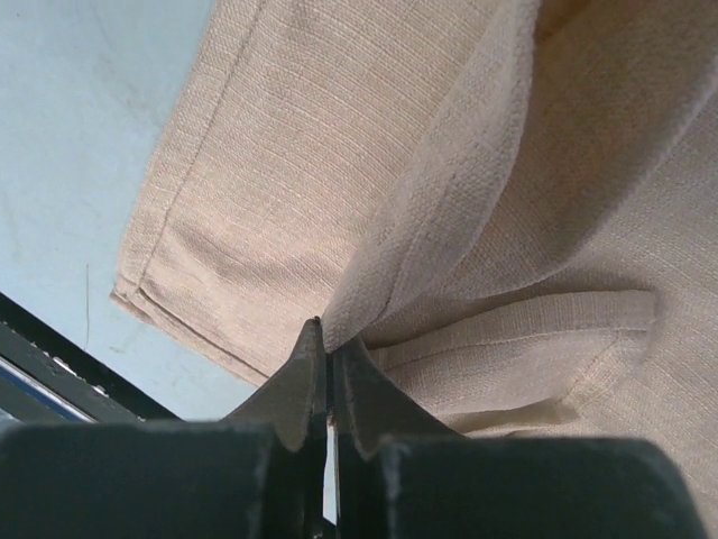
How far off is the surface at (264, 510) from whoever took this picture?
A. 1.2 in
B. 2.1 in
A.
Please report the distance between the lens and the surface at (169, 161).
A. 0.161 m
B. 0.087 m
A.
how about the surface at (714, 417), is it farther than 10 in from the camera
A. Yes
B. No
B.
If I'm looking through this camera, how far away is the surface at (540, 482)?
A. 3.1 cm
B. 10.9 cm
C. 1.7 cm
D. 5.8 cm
A.
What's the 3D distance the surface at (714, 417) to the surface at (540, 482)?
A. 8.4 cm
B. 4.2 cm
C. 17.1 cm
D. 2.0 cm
C.
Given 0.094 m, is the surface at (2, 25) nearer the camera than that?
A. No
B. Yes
A.
